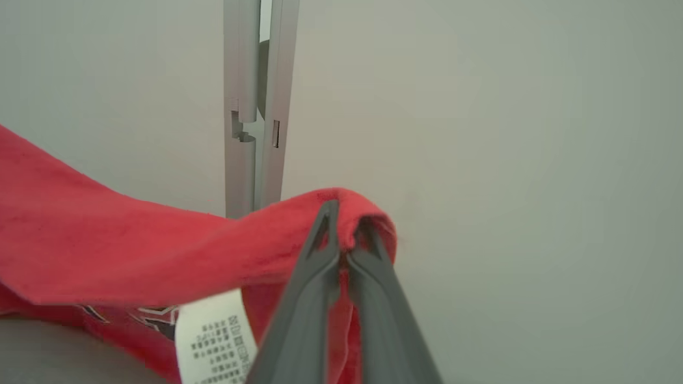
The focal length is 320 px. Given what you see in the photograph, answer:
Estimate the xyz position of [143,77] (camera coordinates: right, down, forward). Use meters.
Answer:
(-0.255, -0.147, 0.396)

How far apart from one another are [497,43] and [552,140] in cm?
12.5

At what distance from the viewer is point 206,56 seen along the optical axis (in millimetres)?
375

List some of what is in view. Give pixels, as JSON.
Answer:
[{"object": "white printed care label", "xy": [215, 345]}]

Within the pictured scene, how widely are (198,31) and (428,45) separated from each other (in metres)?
0.265

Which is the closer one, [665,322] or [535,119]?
[535,119]

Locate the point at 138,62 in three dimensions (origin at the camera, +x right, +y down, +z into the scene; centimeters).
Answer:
(-25.7, -16.5, 38.9)

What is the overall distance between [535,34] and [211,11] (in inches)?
13.87

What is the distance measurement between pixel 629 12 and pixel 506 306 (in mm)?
372

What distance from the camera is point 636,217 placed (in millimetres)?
381

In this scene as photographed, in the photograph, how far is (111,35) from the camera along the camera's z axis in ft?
1.245

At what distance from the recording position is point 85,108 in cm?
42.5

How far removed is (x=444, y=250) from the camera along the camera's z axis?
0.433 m

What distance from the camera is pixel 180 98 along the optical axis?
401 mm

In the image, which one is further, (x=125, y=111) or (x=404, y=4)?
(x=125, y=111)

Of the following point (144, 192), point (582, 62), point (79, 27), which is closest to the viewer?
point (582, 62)

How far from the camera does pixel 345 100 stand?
1.232 feet

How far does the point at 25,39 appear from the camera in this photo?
0.396 metres
